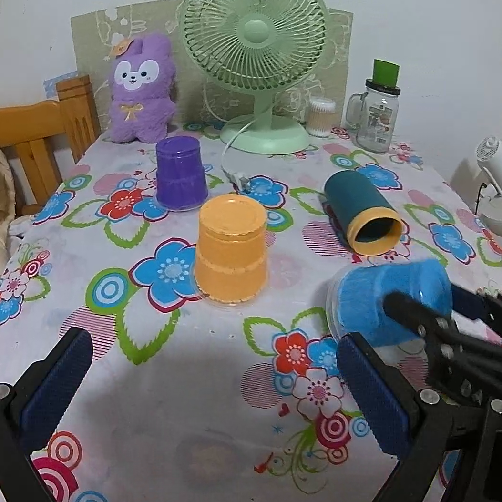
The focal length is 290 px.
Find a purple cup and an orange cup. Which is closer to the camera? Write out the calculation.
Purple cup: pixel (181, 182), depth ≈ 34.0 cm
Orange cup: pixel (232, 264), depth ≈ 23.0 cm
Comparison: 23.0 < 34.0
Closer to the camera: orange cup
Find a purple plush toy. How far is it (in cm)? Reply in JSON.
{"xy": [142, 109], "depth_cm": 49.5}
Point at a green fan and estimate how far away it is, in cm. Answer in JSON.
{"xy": [253, 21], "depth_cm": 30.3}
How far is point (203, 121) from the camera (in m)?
0.615
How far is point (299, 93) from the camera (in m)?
0.566
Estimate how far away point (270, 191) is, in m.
0.396
